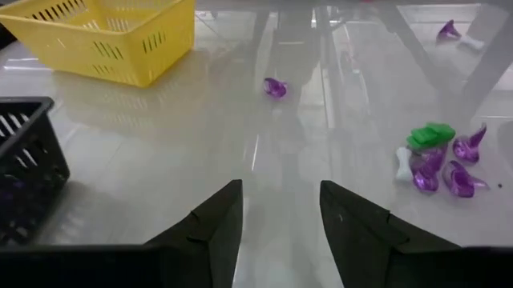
If we want the gripper farther from the purple cone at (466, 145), do we nudge it right or left?
A) left
B) right
A)

To get to the black basket at (34, 170) in this view, which way must the tiny green trinket slide, left or right?
A) left
B) right
A)

Would a rightward motion of the gripper carry it away from the yellow basket at (115, 40)?
A) No
B) Yes
B)

Which way does the purple cone have to go in the picture to reach the yellow basket at (115, 40)? Up or down?
A) up
B) down
A)

hey, quick one: if someone slid the black basket at (34, 170) over to the yellow basket at (115, 40), would it be getting closer to the camera or farther from it?
A) farther
B) closer
A)

To head to the yellow basket at (115, 40), should the tiny green trinket move down or up in the image?
A) up
B) down
A)

